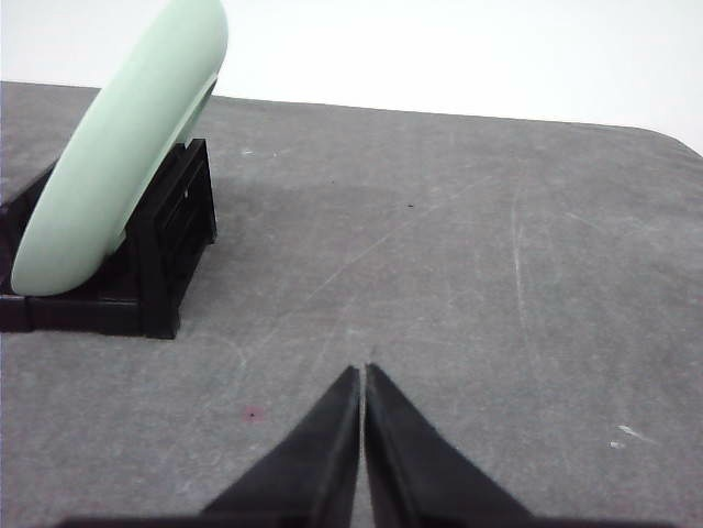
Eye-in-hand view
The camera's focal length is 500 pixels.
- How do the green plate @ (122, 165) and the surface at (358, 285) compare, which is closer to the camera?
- The green plate @ (122, 165)
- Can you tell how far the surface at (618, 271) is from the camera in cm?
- 38.1 centimetres
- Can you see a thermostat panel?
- No
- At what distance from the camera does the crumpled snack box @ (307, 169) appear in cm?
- I can't spot any crumpled snack box.
